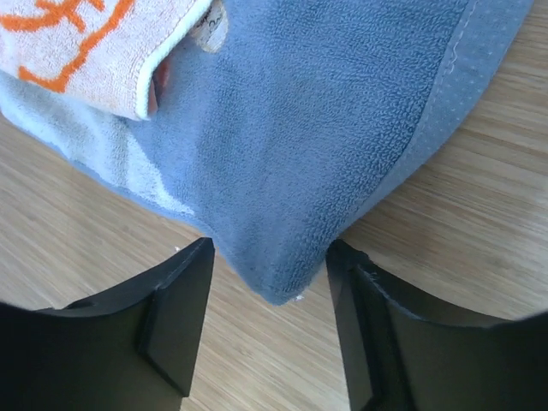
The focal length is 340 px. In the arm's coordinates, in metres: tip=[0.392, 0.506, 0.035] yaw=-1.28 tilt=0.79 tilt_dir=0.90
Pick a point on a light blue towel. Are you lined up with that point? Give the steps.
Light blue towel: pixel (282, 133)
Where the gripper would land if lowered vertically: (269, 245)
Offset right in the image ~ 0.004 m
Offset up in the image ~ 0.049 m
Image right, in the arm's axes = (cos(yaw), sin(yaw)) = (cos(-1.28), sin(-1.28)) = (0.287, -0.958)
Image up, in the arm's axes = (-sin(yaw), cos(yaw)) = (0.958, 0.287)
Move = offset right * image right + offset up * image up = 0.004 * (0.287, -0.958) + 0.049 * (0.958, 0.287) = (0.048, 0.010) m
Goal = tip + move = (0.392, 0.506) + (0.048, 0.010) = (0.440, 0.516) m
Distance to move = sqrt(0.048**2 + 0.010**2) = 0.049 m
Lined up (within 0.02 m)? 0.049 >= 0.02, so no
